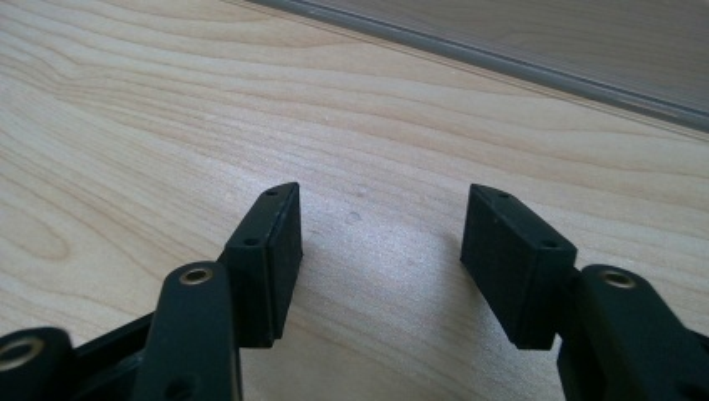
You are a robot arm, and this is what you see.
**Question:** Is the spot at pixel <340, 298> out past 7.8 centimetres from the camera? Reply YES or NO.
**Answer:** YES.

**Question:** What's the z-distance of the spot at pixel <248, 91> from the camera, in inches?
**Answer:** Around 5.7 inches.

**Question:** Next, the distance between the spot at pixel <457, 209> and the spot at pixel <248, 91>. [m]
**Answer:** 0.093 metres

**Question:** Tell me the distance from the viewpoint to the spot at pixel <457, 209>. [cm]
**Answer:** 12.0 centimetres from the camera.

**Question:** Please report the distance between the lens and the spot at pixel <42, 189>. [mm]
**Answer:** The spot at pixel <42, 189> sits about 123 millimetres away.

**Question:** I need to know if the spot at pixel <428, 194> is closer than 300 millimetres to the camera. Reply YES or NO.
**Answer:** YES.

